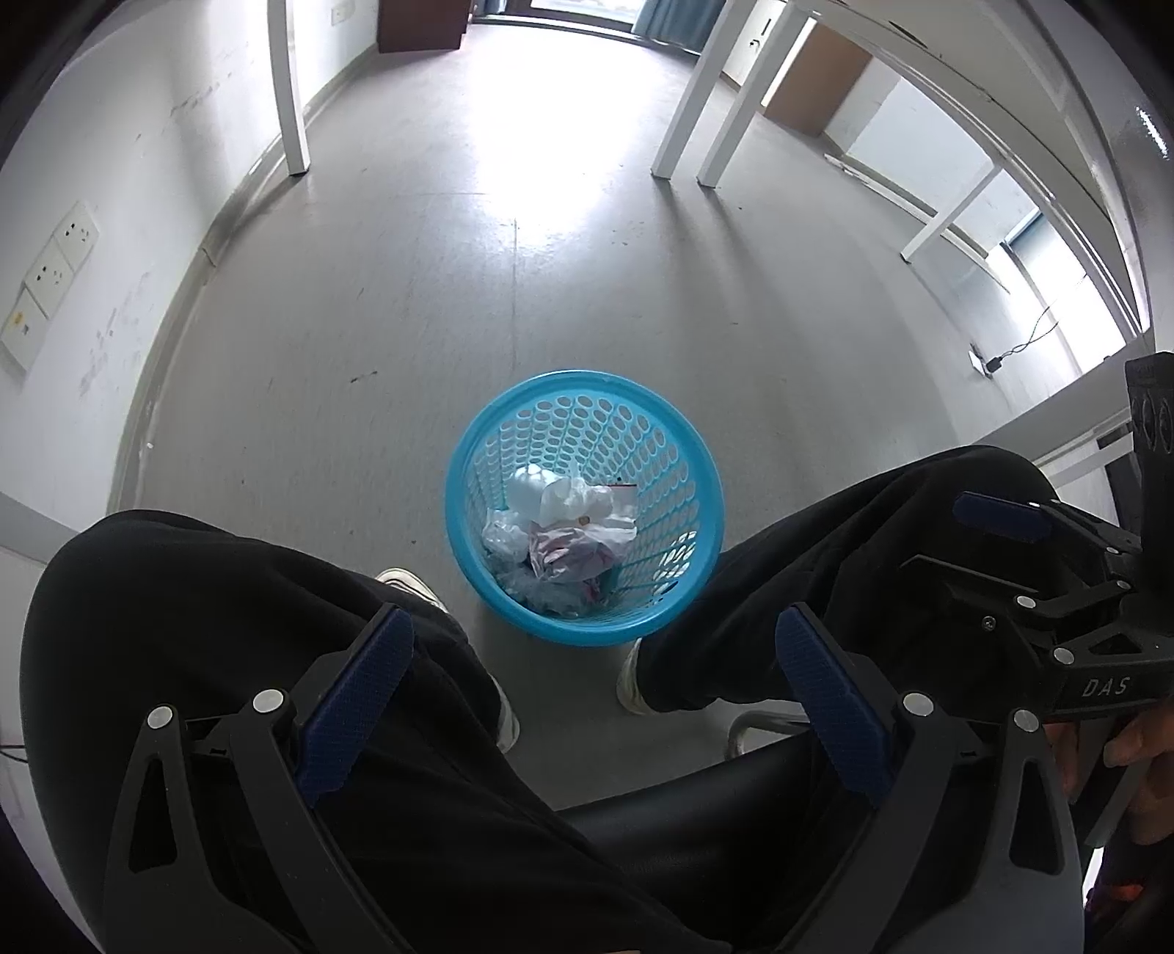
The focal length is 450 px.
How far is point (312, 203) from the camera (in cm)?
76.6
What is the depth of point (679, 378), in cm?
80.8
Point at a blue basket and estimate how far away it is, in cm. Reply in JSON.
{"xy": [625, 435], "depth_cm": 52.1}
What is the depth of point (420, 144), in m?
0.915
